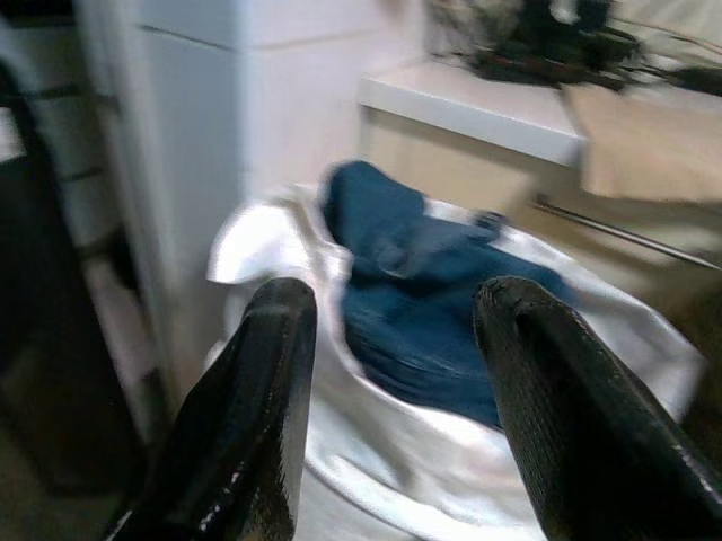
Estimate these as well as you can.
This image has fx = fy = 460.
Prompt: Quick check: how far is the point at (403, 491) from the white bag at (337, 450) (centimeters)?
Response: Approximately 5.0 cm

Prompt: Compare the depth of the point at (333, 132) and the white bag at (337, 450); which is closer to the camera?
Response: The white bag at (337, 450)

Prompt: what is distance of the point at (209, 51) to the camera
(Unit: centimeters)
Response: Approximately 39.4 cm

